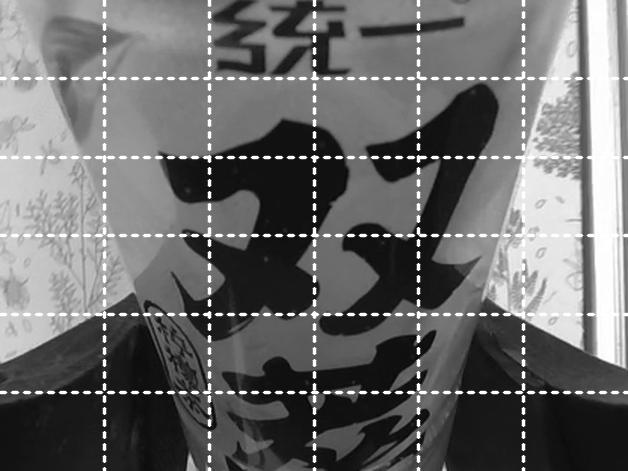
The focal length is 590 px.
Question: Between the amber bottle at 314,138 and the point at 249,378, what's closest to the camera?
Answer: amber bottle at 314,138

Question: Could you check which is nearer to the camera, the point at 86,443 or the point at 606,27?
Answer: point at 86,443

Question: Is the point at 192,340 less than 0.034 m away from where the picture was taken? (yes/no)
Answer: no

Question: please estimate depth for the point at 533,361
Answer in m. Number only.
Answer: 0.086

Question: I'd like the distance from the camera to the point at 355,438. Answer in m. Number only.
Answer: 0.085

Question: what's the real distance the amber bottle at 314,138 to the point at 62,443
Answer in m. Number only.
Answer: 0.047

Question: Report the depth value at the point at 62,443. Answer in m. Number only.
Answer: 0.070

